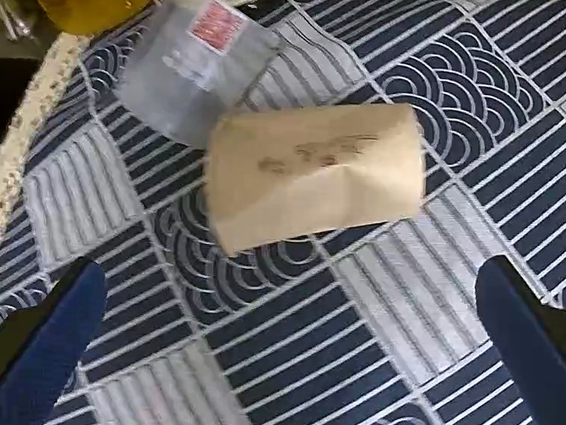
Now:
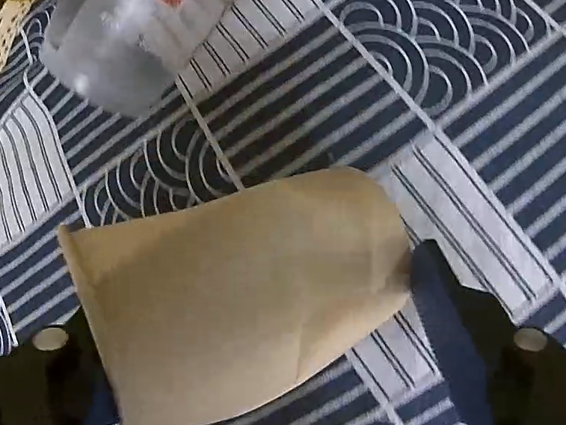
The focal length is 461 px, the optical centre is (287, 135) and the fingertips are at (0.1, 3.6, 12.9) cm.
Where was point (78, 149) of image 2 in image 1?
[147, 177]
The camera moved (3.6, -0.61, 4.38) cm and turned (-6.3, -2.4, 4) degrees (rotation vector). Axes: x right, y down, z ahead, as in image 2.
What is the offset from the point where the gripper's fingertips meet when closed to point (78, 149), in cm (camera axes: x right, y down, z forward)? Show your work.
Same point in image 1: (147, 177)
Lens distortion: too large to triangulate
Depth ~ 21.5 cm
Right of the camera ~ -10.5 cm
Down from the camera ~ 0.7 cm
From the fingertips = (right, down, depth) - fingertips = (-10.5, 0.7, 21.5) - (0.1, 3.6, 12.9) = (-10.6, -2.9, 8.6) cm
Between the fingers? no
